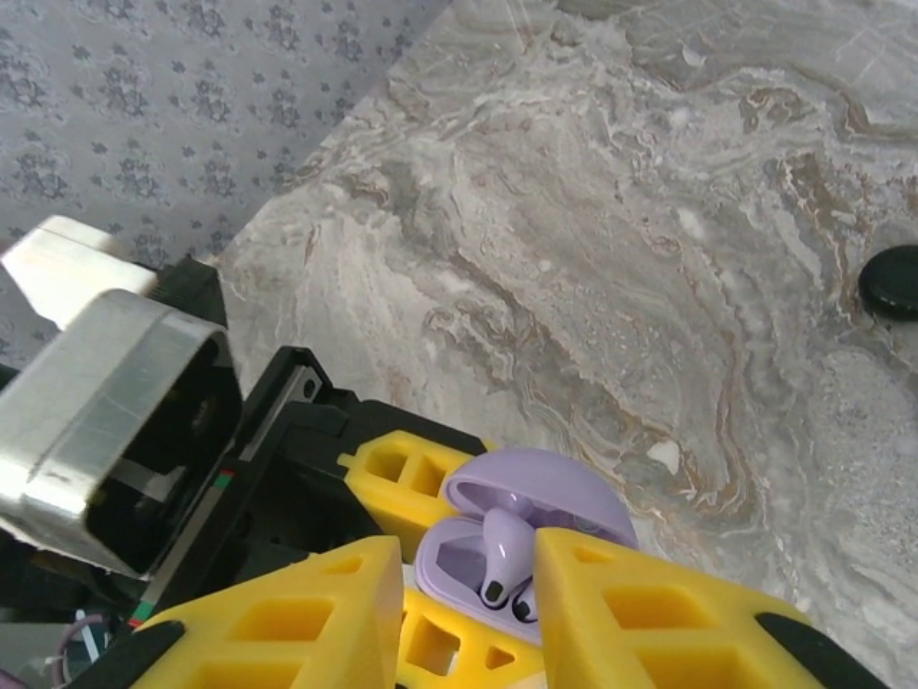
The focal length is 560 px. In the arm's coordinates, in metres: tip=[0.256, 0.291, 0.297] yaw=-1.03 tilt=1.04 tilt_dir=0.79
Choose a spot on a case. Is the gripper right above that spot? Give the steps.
Case: pixel (468, 553)
Where the gripper would land: (528, 585)
Error right in the image: about -0.015 m
Error up in the image: about 0.009 m
Image right, in the arm's axes = (cos(yaw), sin(yaw)) = (cos(-1.03), sin(-1.03)) = (0.515, -0.857)
Image up, in the arm's axes = (-sin(yaw), cos(yaw)) = (0.857, 0.515)
Move = error right * image right + error up * image up = -0.015 * (0.515, -0.857) + 0.009 * (0.857, 0.515) = (0.000, 0.017) m
Goal = tip + move = (0.256, 0.291) + (0.000, 0.017) = (0.256, 0.308) m
Distance to move = sqrt(0.000^2 + 0.017^2) = 0.017 m
Lined up (within 0.02 m)? 0.017 < 0.02, so yes
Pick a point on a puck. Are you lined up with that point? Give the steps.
Puck: pixel (897, 279)
Where the gripper would land: (528, 585)
Error right in the image: about 0.177 m
Error up in the image: about 0.184 m
Image right, in the arm's axes = (cos(yaw), sin(yaw)) = (cos(-1.03), sin(-1.03)) = (0.515, -0.857)
Image up, in the arm's axes = (-sin(yaw), cos(yaw)) = (0.857, 0.515)
Move = error right * image right + error up * image up = 0.177 * (0.515, -0.857) + 0.184 * (0.857, 0.515) = (0.249, -0.057) m
Goal = tip + move = (0.256, 0.291) + (0.249, -0.057) = (0.505, 0.234) m
Distance to move = sqrt(0.249^2 + (-0.057)^2) = 0.255 m
Lined up (within 0.02 m)? 0.255 >= 0.02, so no
